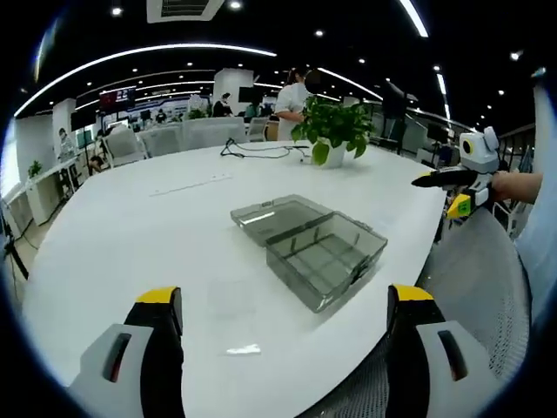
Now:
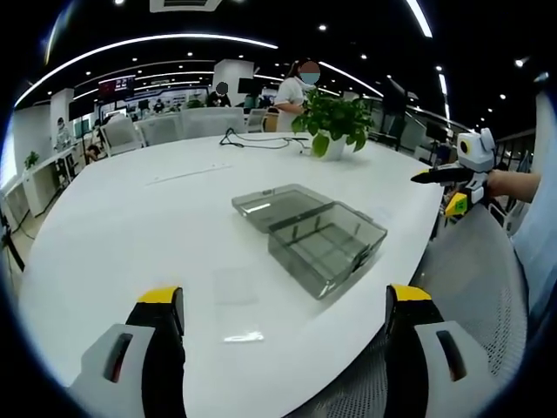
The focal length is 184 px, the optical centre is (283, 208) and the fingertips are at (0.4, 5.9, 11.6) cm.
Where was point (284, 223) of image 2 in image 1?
[281, 236]
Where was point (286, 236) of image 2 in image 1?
[283, 249]
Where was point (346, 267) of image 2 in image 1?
[345, 279]
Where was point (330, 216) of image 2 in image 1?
[329, 227]
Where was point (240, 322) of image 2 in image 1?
[238, 335]
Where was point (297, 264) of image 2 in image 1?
[293, 278]
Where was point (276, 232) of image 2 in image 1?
[273, 246]
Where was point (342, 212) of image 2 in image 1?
[341, 222]
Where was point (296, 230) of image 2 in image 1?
[294, 242]
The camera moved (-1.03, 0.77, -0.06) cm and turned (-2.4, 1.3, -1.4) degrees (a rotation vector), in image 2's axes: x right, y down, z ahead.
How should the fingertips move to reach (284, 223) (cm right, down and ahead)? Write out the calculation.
In image 1: (281, 236)
Lens distortion: small
Corrected for the turn = (281, 236) rotated by (2.4, -1.3, 1.4) degrees = (276, 228)
Shift in x = 276 − 284 = -8 px, too small to triangulate
Depth by eye ≈ 26.8 cm
Right of the camera = (x − centre x) × depth / focal length = (284 − 283) × 26.8 / 184 = 0.1 cm
Down from the camera = (y − centre y) × depth / focal length = (223 − 208) × 26.8 / 184 = 2.2 cm
Offset = (right, down, depth) − fingertips = (0.1, 2.2, 26.8) − (0.4, 5.9, 11.6) = (-0.3, -3.7, 15.2) cm
Would the fingertips close on that exact spot? no
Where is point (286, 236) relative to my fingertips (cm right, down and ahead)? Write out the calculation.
In image 1: (283, 249)
Lens distortion: small
Corrected for the turn = (283, 249) rotated by (2.4, -1.3, 1.4) degrees = (278, 241)
Shift in x = 278 − 286 = -8 px, too small to triangulate
Depth by eye ≈ 27.9 cm
Right of the camera ≈ 0.6 cm
Down from the camera ≈ 4.3 cm
Offset = (right, down, depth) − fingertips = (0.6, 4.3, 27.9) − (0.4, 5.9, 11.6) = (0.2, -1.6, 16.3) cm
Would the fingertips close on that exact spot? no
